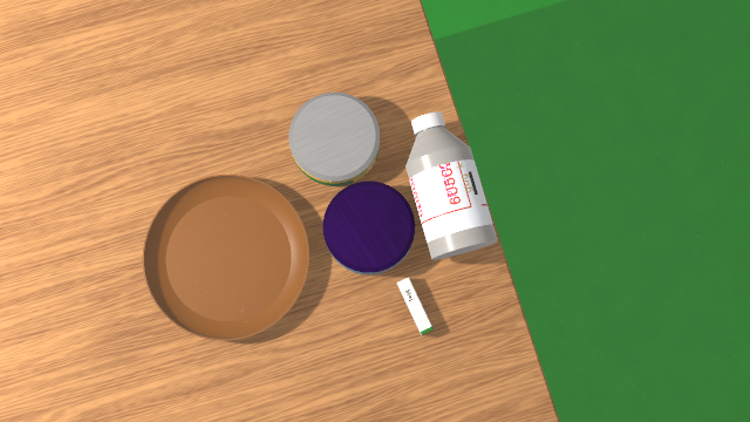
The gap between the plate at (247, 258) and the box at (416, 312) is 83 millimeters.
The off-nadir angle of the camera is 9°.
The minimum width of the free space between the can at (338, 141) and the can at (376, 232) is 6 millimeters.
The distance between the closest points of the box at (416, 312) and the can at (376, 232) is 14 millimeters.
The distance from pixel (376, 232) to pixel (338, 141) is 93 millimeters.
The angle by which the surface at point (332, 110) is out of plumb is 90°.
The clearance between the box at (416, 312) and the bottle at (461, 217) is 28 millimeters.
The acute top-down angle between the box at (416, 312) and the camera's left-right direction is 65°.
